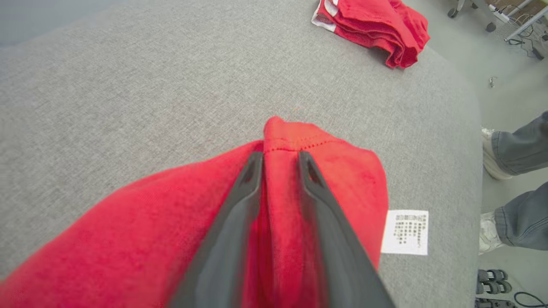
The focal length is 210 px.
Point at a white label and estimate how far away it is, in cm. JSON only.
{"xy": [406, 228], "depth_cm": 12.1}
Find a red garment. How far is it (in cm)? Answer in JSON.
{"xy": [379, 24], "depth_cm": 24.8}
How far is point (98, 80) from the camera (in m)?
0.16
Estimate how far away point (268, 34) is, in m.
0.24
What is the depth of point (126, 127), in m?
0.15
